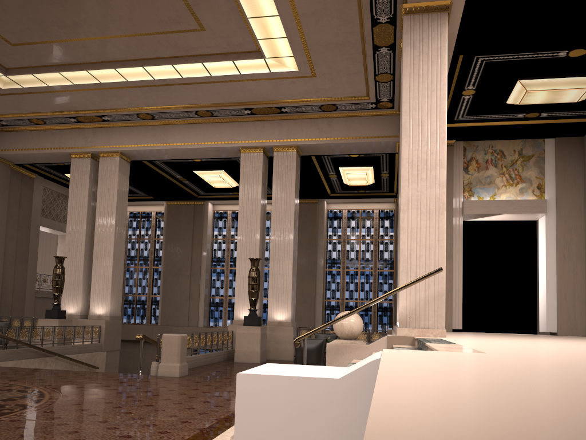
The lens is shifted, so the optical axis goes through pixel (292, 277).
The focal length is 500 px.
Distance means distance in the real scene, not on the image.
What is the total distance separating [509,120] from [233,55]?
723 centimetres

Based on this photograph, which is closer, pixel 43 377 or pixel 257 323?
pixel 43 377

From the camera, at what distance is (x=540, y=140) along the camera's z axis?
13912mm

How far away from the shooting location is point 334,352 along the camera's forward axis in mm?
7973

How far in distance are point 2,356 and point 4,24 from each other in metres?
7.38

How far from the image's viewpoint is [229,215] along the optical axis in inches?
910

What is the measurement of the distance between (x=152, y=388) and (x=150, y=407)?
172 cm

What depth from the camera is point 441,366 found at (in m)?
2.46

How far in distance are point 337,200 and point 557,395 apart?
67.9 ft

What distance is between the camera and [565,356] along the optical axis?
3659 mm

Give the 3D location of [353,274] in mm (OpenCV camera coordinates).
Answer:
(2616, -165, 21843)

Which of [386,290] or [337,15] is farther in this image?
[386,290]

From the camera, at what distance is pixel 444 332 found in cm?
770

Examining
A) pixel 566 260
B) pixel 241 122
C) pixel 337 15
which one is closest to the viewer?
pixel 337 15

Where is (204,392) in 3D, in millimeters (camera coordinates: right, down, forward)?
(-1385, 1776, 7847)

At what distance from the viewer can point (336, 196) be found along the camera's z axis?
21.4m

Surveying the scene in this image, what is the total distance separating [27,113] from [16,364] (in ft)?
27.4

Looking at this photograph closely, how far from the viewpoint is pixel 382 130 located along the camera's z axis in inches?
572

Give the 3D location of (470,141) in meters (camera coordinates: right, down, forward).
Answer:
(5.02, -3.86, 14.26)

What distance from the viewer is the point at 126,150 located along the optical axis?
1605 centimetres

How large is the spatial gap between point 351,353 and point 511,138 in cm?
937

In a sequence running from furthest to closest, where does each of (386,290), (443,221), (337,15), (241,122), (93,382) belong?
(386,290), (241,122), (337,15), (93,382), (443,221)

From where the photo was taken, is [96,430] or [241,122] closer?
[96,430]
